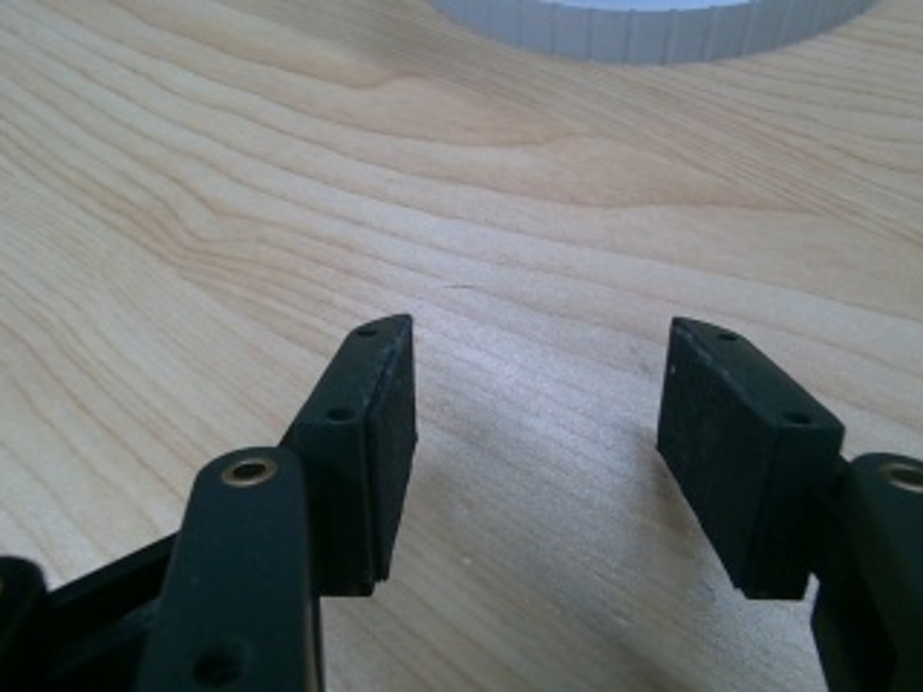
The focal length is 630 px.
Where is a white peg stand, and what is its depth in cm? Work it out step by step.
Pixel: (641, 33)
Edges: (474, 31), (823, 31)
Span in the image = 823 - 474 = 349 px
True span ≈ 9.6 cm
Distance from the camera = focal length * true span / span in the image = 630 * 9.6 / 349 = 17.3 cm
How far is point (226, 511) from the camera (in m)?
0.06
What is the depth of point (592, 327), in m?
0.13
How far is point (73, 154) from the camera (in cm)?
16.9
